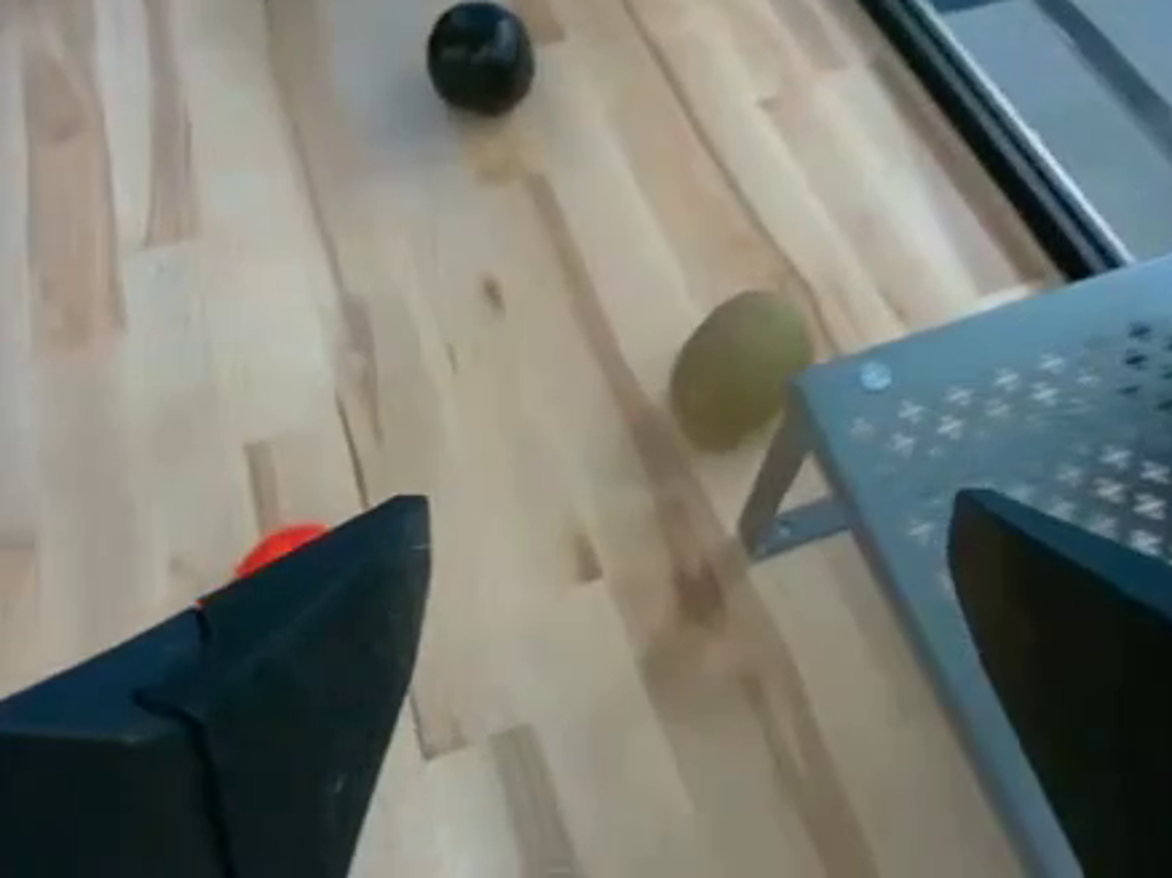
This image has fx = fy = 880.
The dark plum is approximately 6 cm in width.
The Euclidean distance from the perforated metal stand at x=1063, y=493 to the dark plum at x=480, y=54 measures 36 cm.
The photo places the dark plum at a depth of 46 cm.
In camera coordinates, the perforated metal stand has a depth of 24 cm.
Between the kiwi and the wooden counter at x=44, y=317, the more distant from the lens is the wooden counter.
